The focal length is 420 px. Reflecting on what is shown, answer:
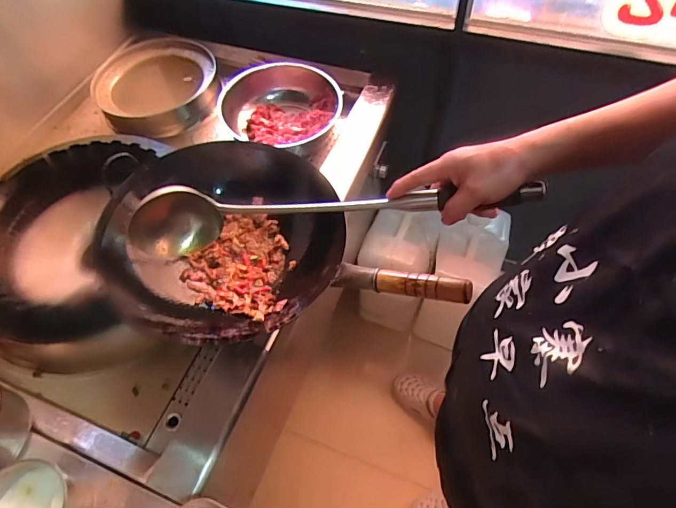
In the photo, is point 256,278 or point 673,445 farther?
point 256,278

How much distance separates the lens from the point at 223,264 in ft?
2.481

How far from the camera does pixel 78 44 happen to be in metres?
1.376

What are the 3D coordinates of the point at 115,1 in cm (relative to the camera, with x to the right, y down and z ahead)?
(-65.0, -73.5, 123.8)

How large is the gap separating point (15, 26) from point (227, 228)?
1.161m

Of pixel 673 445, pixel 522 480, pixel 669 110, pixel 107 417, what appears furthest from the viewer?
pixel 107 417

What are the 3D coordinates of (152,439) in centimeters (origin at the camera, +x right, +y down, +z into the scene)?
(-29.3, 29.3, 67.2)

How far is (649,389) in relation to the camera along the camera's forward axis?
197 millimetres

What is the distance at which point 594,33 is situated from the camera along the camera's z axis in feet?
2.872

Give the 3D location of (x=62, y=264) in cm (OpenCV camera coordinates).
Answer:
(-54.9, 2.1, 84.7)

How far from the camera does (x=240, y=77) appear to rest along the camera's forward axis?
3.406 feet

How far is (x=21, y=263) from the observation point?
82.7 cm

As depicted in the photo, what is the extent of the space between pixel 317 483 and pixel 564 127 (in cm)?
118.6

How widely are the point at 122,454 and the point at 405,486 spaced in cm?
89.5

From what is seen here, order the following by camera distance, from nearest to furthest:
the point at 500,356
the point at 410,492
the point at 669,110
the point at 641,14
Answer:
the point at 500,356, the point at 669,110, the point at 641,14, the point at 410,492

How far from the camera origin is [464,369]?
15.39 inches

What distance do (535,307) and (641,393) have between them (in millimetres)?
110

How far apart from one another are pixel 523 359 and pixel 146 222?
511 mm

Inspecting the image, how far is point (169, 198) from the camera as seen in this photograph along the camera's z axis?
0.583 metres

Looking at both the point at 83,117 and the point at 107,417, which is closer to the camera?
the point at 107,417

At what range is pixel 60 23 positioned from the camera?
130.8cm

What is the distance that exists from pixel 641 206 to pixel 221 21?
1315 mm

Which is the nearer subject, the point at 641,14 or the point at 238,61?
the point at 641,14
